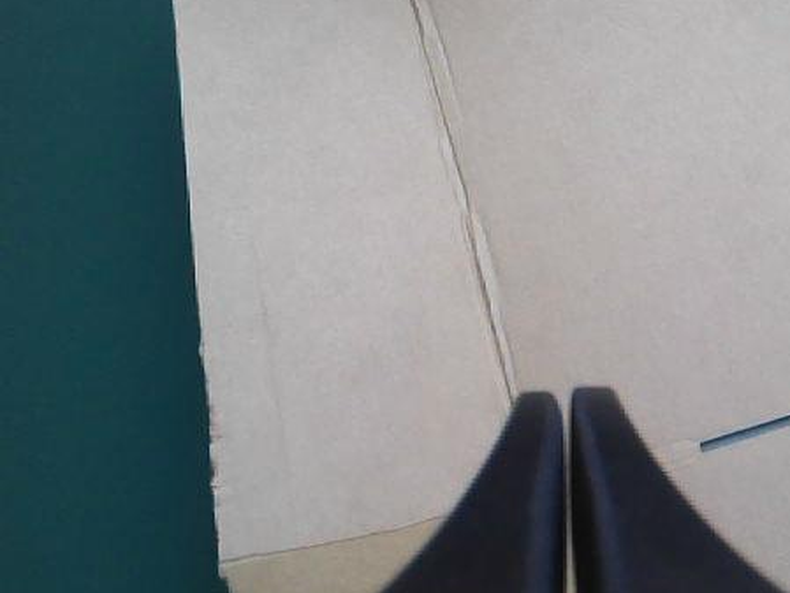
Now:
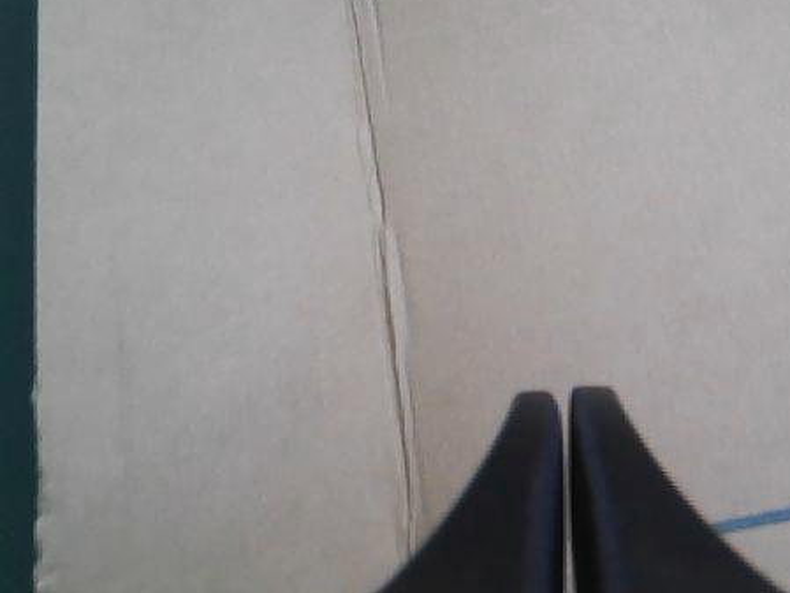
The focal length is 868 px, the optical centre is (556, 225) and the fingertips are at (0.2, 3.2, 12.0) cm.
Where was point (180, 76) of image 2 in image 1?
[292, 110]
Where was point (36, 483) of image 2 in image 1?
[208, 415]
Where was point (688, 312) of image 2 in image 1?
[744, 243]
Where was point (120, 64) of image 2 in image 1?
[245, 105]
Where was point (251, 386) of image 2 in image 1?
[373, 339]
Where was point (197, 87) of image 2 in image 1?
[306, 117]
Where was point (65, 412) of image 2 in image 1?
[226, 361]
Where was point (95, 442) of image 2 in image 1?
[252, 384]
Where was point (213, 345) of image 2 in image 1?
[339, 309]
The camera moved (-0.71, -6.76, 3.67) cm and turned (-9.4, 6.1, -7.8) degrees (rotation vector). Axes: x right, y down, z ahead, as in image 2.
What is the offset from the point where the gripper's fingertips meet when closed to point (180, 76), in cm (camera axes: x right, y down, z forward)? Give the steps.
Same point in image 1: (292, 110)
Lens distortion: small
Corrected for the turn = (292, 110) rotated by (9.4, -6.1, 7.8) degrees = (204, -92)
Shift in y = -92 − 76 = -168 px
Pixels from centre = -92 − 225 = -317 px
Depth = (focal length × move down − pixels from centre × move ahead) ÷ shift = (868 × (-6.76) − (-317) × 3.67) ÷ (-168) = (-5867.68 − (-1163.39)) ÷ (-168) = -4704.29 ÷ (-168) = 28.0 cm
Right of the camera = (x − centre x) × depth ÷ focal length = (180 − 556) × 28.0 ÷ 868 = -12.1 cm
Down from the camera = (y − centre y) × depth ÷ focal length = (76 − 225) × 28.0 ÷ 868 = -4.8 cm
From the fingertips = (right, down, depth) − fingertips = (-12.1, -4.8, 28.0) − (0.2, 3.2, 12.0) = (-12.3, -8.0, 16.0) cm
If I closed now, would that point be between the fingertips? no
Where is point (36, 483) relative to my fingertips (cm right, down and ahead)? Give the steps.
Same point in image 1: (208, 415)
Lens distortion: small
Corrected for the turn = (208, 415) rotated by (9.4, -6.1, 7.8) degrees = (89, 219)
Shift in y = 219 − 483 = -264 px
Pixels from centre = 219 − 225 = -6 px
Depth = (focal length × move down − pixels from centre × move ahead) ÷ shift = (868 × (-6.76) − (-6) × 3.67) ÷ (-264) = (-5867.68 − (-22.02)) ÷ (-264) = -5845.66 ÷ (-264) = 22.1 cm
Right of the camera ≈ -13.0 cm
Down from the camera ≈ 6.5 cm
From the fingertips = (right, down, depth) − fingertips = (-13.0, 6.5, 22.1) − (0.2, 3.2, 12.0) = (-13.2, 3.3, 10.1) cm
If I closed now, would that point be between the fingertips? no
